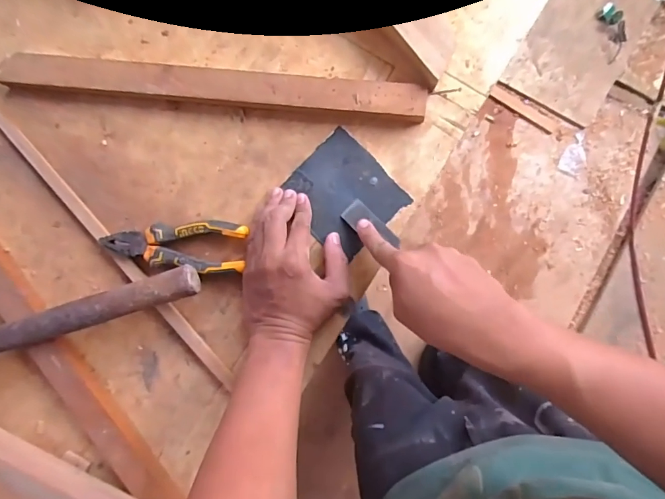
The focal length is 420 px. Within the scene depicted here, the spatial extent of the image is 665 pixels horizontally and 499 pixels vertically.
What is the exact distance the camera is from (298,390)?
1.200ft

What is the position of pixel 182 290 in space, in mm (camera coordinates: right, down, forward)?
(-148, 40, 414)

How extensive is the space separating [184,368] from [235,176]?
0.22m

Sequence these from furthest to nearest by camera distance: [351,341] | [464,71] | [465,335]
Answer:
[351,341]
[464,71]
[465,335]

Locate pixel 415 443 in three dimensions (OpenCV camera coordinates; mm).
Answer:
(116, 272, 583)

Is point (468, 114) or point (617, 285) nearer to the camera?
point (468, 114)

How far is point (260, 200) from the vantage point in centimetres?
45.0

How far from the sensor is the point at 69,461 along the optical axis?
45.1cm

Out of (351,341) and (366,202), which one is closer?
(366,202)

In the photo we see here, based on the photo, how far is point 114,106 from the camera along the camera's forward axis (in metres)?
0.46

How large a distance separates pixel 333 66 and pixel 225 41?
0.408ft

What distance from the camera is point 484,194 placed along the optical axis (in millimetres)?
1264

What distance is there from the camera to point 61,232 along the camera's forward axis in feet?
1.54

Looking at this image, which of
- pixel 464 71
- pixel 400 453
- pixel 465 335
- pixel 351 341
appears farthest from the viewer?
pixel 351 341

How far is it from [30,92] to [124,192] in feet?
0.50

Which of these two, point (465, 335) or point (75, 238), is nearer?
point (465, 335)

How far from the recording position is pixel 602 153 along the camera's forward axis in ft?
4.08

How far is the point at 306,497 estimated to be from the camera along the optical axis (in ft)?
4.21

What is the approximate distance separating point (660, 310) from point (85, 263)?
145.4cm

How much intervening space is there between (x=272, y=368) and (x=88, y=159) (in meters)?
0.32

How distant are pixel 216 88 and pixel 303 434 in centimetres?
111.9

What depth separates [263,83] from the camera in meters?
0.43

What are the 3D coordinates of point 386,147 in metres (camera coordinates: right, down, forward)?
(0.057, -0.109, 0.444)
